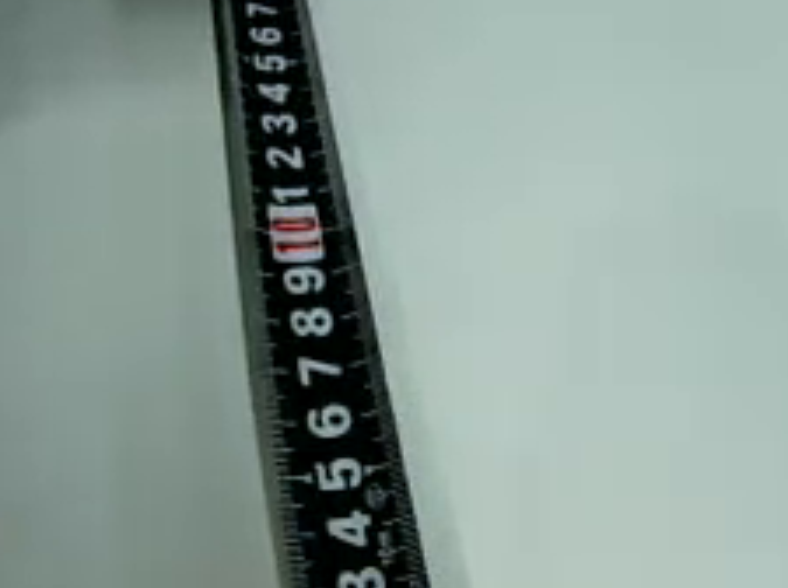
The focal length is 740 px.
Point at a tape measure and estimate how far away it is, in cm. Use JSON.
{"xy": [355, 568], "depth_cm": 11.1}
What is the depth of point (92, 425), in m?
0.14
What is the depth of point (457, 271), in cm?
15.2
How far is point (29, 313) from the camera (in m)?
0.15
